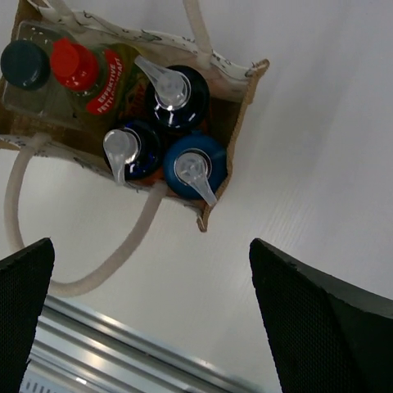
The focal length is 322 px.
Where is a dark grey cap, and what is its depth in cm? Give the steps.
Pixel: (24, 64)
Endpoints: (17, 87), (33, 42)
Apparent size = √((33 − 17)² + (87 − 42)²) = 48 px
Actual size ≈ 3.5 cm
Distance from the camera = focal length × actual size / apparent size = 322 × 3.5 / 48 = 23.5 cm
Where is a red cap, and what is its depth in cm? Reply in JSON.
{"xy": [74, 61], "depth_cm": 20.7}
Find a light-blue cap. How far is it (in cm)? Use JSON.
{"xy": [195, 168], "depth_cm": 22.7}
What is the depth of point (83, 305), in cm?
44.5
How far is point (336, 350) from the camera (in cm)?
7.8
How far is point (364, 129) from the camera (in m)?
0.366
